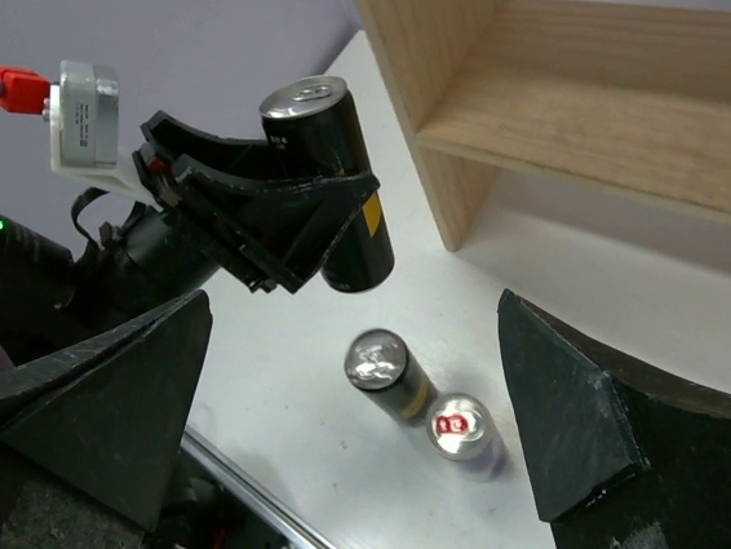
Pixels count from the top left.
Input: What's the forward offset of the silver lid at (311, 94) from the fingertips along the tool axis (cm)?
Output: ~17.8 centimeters
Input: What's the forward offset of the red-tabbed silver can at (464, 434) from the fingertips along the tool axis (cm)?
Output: ~5.6 centimeters
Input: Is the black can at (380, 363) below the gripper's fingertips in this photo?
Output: yes
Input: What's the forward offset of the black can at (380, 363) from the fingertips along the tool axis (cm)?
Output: ~11.5 centimeters
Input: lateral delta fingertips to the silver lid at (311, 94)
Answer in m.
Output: left: 0.030 meters
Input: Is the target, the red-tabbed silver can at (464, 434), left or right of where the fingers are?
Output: right
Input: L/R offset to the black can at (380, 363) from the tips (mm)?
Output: right: 14 millimeters
